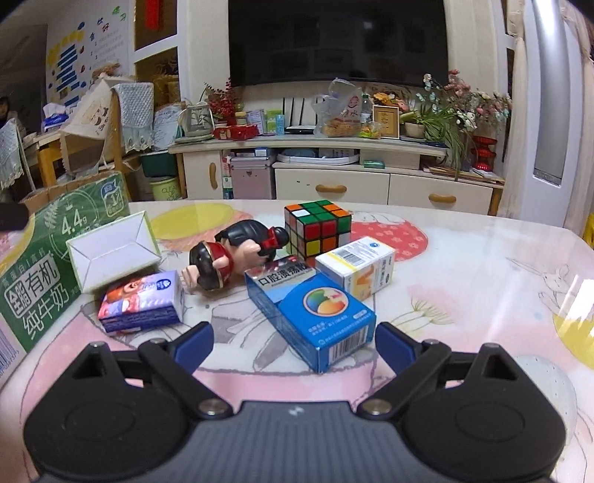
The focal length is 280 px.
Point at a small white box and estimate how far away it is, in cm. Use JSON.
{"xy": [362, 265], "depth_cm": 19.9}
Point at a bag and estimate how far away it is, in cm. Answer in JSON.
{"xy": [339, 109], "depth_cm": 103.5}
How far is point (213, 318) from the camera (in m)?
0.206
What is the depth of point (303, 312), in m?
0.173
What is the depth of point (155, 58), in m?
1.206
